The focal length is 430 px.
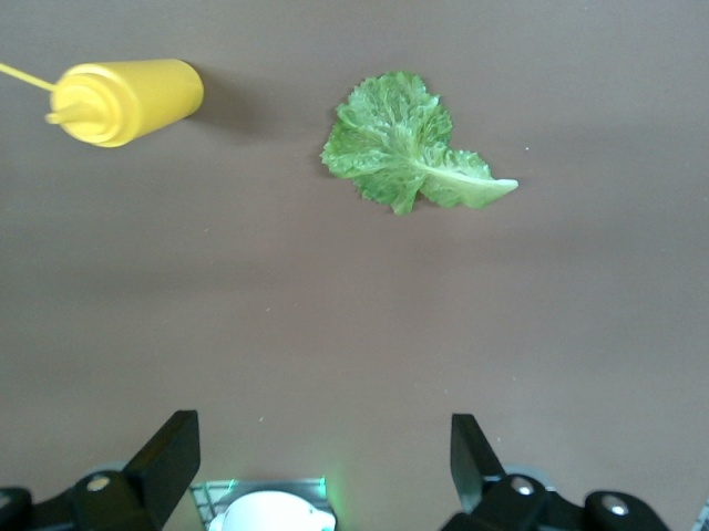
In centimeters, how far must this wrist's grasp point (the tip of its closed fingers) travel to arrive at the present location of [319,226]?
29.4

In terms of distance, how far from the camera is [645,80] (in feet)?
1.235

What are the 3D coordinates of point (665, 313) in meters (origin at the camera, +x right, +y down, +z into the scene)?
(0.355, 0.053, 0.489)

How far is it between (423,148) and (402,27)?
0.337 feet

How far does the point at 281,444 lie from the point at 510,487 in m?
0.532

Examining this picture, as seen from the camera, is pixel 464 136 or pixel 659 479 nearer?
pixel 464 136

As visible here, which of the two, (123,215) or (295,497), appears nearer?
(123,215)

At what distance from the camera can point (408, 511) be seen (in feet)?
2.130

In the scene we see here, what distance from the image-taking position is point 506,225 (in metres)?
0.438

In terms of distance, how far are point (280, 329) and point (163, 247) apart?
155mm

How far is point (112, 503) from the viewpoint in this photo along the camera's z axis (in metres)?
0.098

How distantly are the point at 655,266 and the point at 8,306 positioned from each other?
2.358 feet

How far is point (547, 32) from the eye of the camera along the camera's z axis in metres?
0.359

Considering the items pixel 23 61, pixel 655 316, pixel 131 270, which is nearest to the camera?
pixel 23 61

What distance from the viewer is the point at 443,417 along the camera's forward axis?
1.842ft

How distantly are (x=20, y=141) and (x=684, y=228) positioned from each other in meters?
0.661

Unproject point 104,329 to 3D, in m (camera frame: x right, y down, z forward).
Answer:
(-0.293, 0.072, 0.493)

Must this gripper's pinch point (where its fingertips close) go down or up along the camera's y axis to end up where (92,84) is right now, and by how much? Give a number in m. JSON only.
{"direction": "up", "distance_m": 0.164}

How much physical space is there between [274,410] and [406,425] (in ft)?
0.572

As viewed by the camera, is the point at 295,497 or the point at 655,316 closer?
the point at 655,316

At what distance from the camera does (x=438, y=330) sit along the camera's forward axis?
1.630 ft

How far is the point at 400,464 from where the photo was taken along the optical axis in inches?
23.64

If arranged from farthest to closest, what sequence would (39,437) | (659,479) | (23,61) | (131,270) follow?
(659,479) > (39,437) > (131,270) > (23,61)

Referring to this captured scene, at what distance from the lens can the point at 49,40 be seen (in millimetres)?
360

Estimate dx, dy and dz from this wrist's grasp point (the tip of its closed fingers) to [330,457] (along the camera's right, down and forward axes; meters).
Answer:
(-0.026, 0.205, 0.430)

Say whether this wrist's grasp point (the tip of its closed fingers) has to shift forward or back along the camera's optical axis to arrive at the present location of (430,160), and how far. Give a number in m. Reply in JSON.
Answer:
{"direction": "forward", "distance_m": 0.227}

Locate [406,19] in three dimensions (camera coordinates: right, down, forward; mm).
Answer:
(41, -207, 354)
